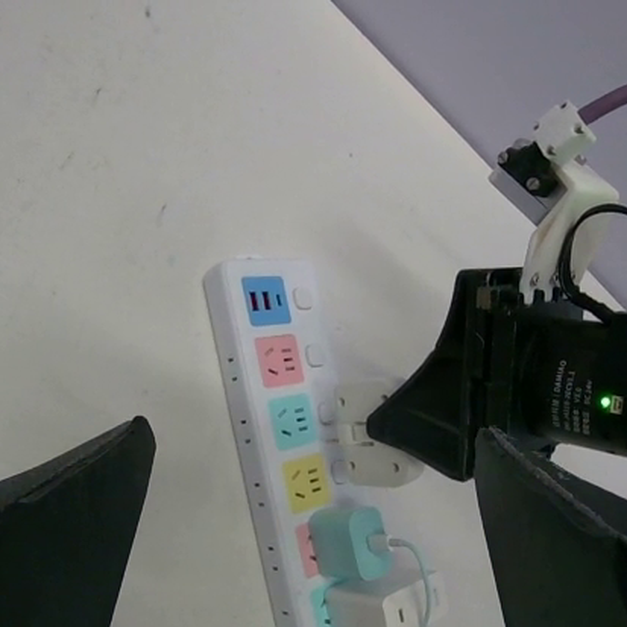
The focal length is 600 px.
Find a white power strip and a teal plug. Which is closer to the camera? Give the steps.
White power strip: pixel (264, 302), depth ≈ 40.4 cm
Teal plug: pixel (342, 532), depth ≈ 36.4 cm
Comparison: 36.4 < 40.4
Closer: teal plug
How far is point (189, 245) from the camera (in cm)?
41.0
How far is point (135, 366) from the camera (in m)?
0.368
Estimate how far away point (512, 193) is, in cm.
26.6
